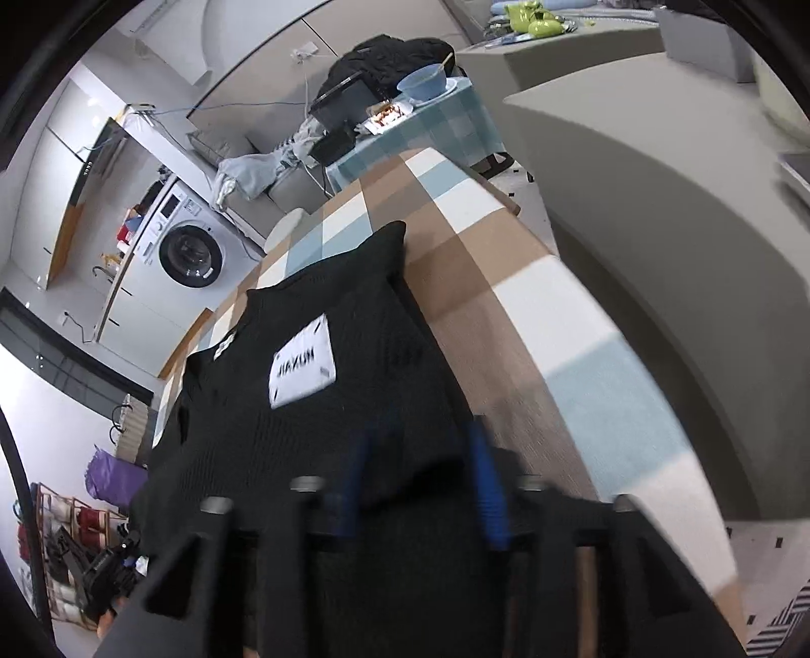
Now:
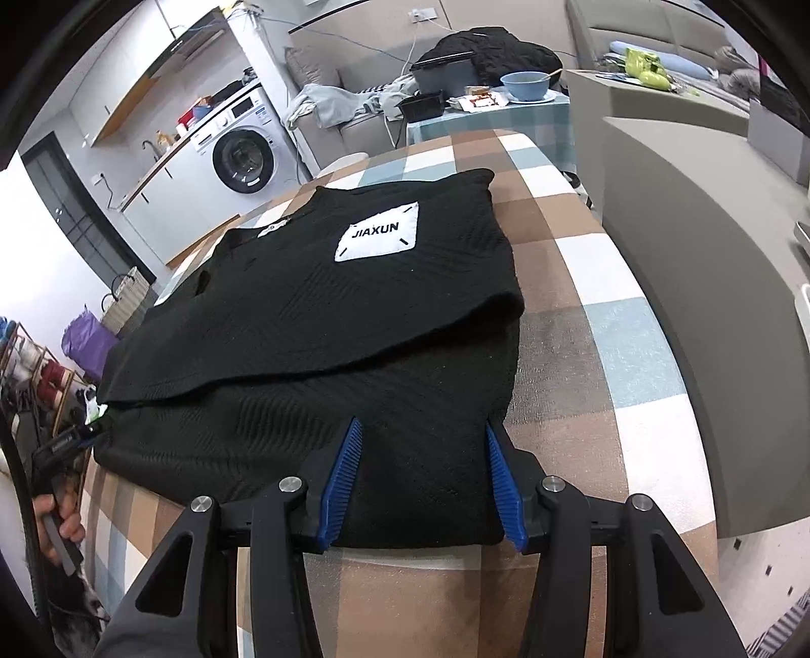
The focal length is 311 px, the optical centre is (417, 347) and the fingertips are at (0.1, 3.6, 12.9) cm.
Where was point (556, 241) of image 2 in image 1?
[493, 291]
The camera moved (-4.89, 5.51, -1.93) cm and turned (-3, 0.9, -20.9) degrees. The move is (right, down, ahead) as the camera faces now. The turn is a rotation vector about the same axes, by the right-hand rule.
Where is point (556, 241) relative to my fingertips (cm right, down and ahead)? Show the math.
Same point in image 1: (493, 291)
Lens distortion: too large to triangulate
Depth by eye ~ 21.3 cm
Right of the camera ~ 10.7 cm
Down from the camera ~ -8.2 cm
Offset = (right, down, depth) - fingertips = (10.7, -8.2, 21.3) - (0.1, 3.6, 12.9) = (10.6, -11.8, 8.4) cm
Is that point where the fingertips would close? no
